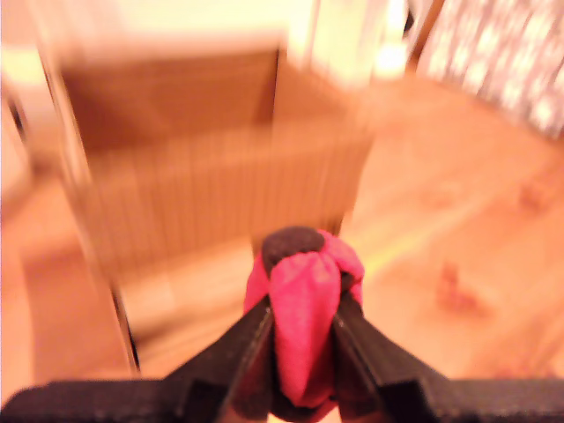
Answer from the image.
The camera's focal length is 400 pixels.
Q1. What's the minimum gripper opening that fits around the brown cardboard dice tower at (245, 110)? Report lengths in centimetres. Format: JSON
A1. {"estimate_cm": 14.3}

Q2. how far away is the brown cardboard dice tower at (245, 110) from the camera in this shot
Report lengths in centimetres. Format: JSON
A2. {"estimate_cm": 29.1}

